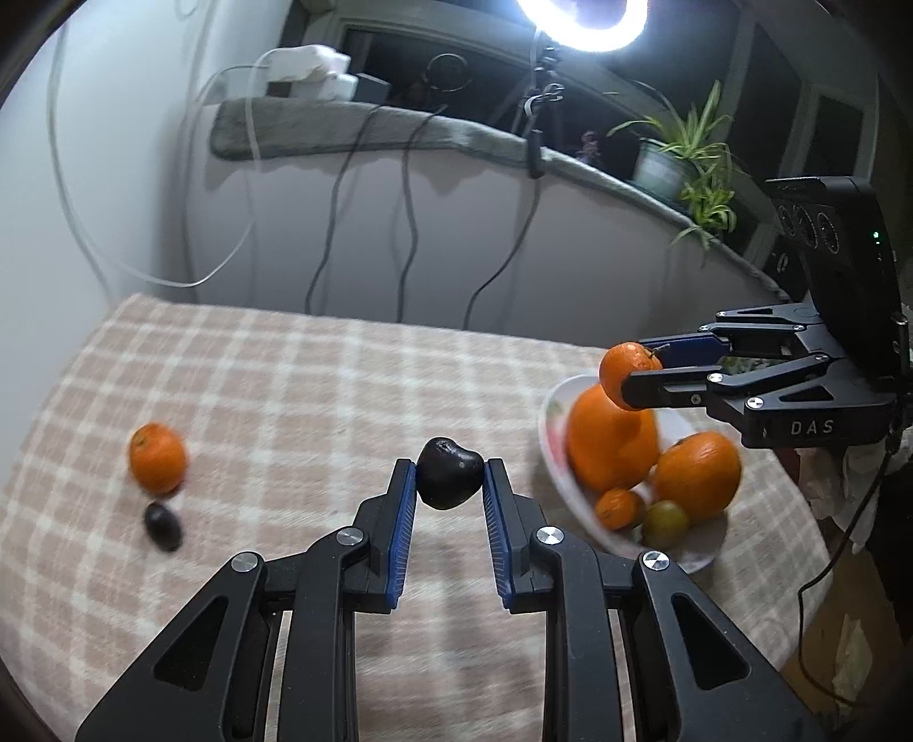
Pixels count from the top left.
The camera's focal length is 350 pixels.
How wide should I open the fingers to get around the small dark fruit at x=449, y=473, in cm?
2.4 centimetres

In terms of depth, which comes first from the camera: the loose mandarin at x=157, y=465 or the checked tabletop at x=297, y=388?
the loose mandarin

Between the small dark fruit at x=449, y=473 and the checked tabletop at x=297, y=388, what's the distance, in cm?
15.9 centimetres

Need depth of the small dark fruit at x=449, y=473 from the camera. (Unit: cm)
11.5 centimetres

